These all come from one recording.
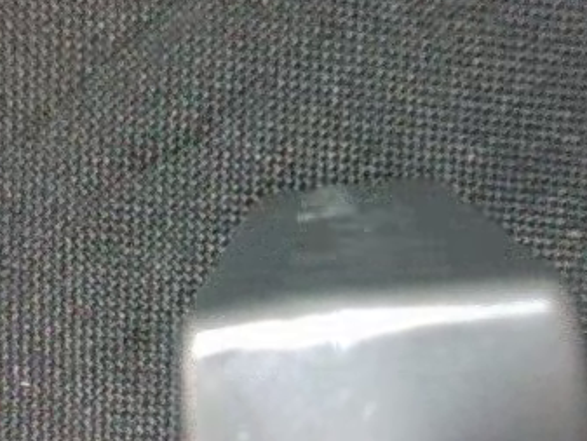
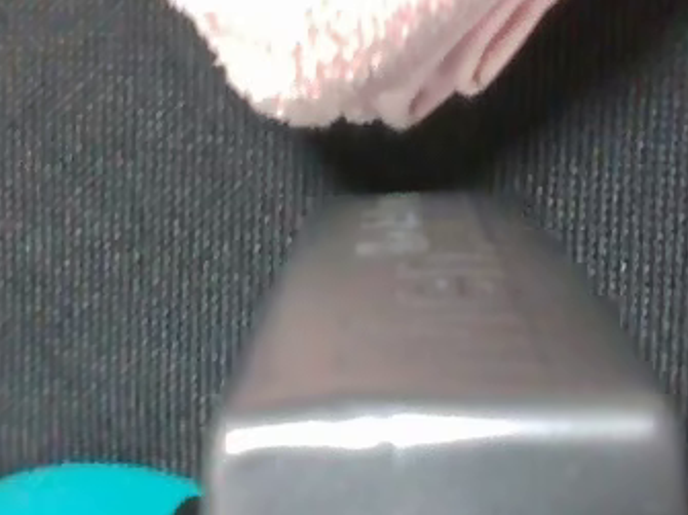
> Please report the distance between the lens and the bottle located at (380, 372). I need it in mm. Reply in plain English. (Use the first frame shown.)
Roughly 88 mm from the viewpoint.
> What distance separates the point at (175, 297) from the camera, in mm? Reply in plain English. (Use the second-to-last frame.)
Somewhere near 189 mm.
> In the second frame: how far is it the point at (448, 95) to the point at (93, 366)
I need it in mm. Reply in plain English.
About 81 mm.
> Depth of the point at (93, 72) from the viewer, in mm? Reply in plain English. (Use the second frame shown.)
About 225 mm.
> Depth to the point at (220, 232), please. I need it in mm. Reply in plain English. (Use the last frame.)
Maybe 225 mm.
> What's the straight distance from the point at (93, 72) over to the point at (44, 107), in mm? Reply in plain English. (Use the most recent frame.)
Close to 11 mm.
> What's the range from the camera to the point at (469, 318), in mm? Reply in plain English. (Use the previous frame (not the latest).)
The point at (469, 318) sits about 87 mm away.
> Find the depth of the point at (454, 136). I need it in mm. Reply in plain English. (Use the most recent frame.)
Depth: 217 mm.
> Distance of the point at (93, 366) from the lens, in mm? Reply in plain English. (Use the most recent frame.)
Estimated at 230 mm.
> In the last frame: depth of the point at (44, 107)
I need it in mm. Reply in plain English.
It's 227 mm away.
